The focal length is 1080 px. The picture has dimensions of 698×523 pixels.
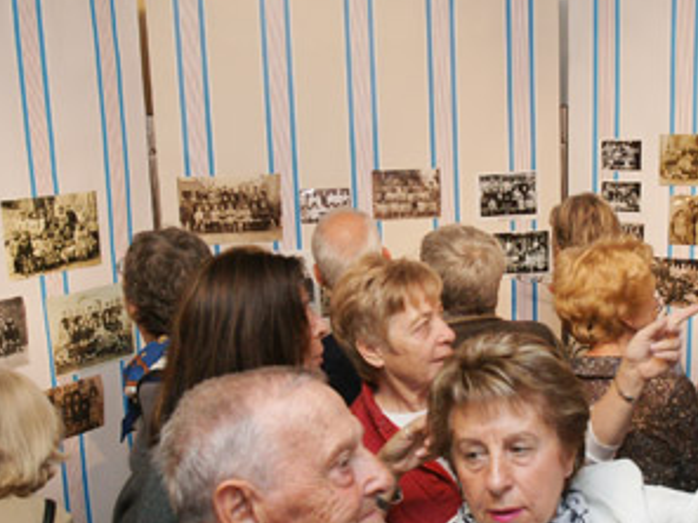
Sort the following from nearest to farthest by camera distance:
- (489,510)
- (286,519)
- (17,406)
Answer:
(286,519) < (489,510) < (17,406)

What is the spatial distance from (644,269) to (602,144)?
1.47 meters

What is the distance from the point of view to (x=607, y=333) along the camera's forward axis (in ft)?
10.4

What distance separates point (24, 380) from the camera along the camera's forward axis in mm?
2765

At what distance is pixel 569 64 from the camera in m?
4.63

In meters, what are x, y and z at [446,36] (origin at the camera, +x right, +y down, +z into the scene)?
(0.41, -0.93, 4.57)

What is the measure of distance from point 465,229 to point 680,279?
3.96 feet

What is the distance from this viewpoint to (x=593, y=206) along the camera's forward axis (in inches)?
169

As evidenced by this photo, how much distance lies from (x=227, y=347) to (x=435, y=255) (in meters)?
1.16

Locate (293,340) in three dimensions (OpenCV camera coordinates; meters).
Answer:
(-0.14, 0.20, 2.67)

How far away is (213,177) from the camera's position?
4.37 metres

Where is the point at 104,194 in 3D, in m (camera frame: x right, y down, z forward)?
(-0.92, -0.25, 4.10)

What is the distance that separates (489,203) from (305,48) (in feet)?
3.38

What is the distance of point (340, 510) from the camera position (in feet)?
5.65

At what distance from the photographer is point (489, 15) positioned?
4.61 meters

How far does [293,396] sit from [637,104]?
10.2 ft

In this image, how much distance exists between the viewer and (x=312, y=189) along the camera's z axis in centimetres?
448

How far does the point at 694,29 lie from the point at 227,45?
1840 millimetres

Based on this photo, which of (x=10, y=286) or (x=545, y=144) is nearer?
(x=10, y=286)

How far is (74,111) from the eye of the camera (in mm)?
3964

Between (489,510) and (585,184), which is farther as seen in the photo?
(585,184)

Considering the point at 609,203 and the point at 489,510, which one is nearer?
the point at 489,510

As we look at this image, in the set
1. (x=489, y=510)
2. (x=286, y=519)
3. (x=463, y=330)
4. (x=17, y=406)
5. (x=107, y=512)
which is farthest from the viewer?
(x=107, y=512)
